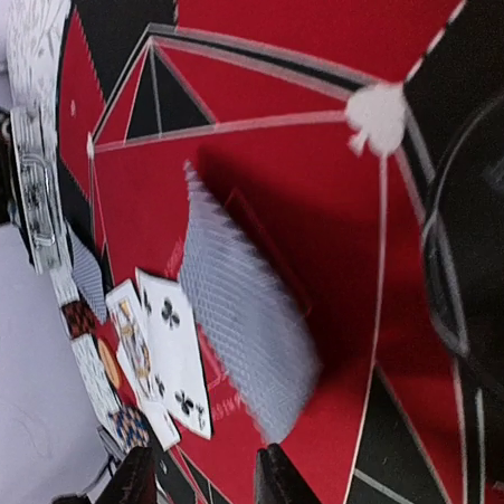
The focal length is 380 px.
The fingertips will meet the blurred face-down card at (243, 324) after a gripper-frame move of 1.3 cm to the right, 1.8 cm up and 3.9 cm forward.
Measured at the fingertips, my distance to the dark round disc at (500, 224) is 8.8 cm.
